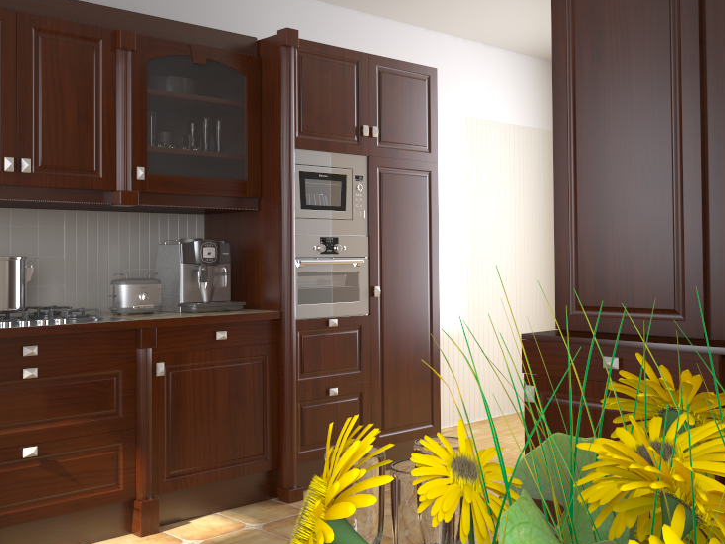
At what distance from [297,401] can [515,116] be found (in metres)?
2.95

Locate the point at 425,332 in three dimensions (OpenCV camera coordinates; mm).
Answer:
(319, 307, 4486)

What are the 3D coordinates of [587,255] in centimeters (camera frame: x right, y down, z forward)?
(71, -5, 278)

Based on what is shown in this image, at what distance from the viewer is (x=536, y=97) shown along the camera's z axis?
6143 millimetres

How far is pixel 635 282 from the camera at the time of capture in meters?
2.66

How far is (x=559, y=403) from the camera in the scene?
267 centimetres

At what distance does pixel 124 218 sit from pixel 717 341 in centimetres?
258

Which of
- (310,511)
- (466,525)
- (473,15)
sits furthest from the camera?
(473,15)

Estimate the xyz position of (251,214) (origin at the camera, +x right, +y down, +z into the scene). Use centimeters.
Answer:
(-50, -26, 397)

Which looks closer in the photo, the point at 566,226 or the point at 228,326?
the point at 566,226

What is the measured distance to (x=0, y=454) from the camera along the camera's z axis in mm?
3008

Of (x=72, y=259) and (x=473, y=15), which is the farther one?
(x=473, y=15)

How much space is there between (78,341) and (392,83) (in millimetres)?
2009

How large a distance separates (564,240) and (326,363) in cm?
153

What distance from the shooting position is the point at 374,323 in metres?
4.23

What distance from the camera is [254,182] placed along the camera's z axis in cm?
388

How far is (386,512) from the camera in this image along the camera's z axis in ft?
11.9

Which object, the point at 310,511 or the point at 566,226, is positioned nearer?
the point at 310,511

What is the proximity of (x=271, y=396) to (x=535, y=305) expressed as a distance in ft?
9.32

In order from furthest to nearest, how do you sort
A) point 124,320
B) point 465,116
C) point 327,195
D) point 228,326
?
point 465,116 → point 327,195 → point 228,326 → point 124,320

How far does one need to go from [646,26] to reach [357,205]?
1.83 metres

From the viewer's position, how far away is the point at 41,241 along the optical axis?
369 cm

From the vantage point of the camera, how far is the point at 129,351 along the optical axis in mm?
3336
